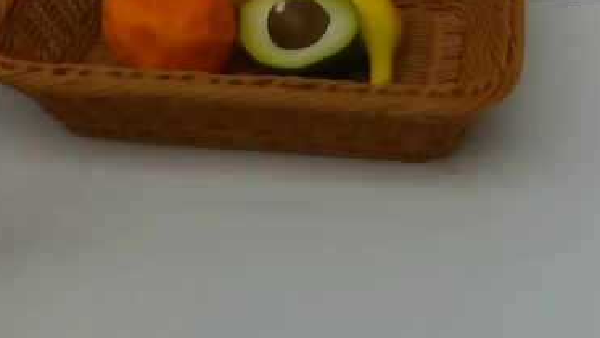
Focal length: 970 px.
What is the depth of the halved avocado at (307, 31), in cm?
58.5
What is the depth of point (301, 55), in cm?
55.1
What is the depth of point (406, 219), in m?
0.532
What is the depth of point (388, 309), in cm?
48.7
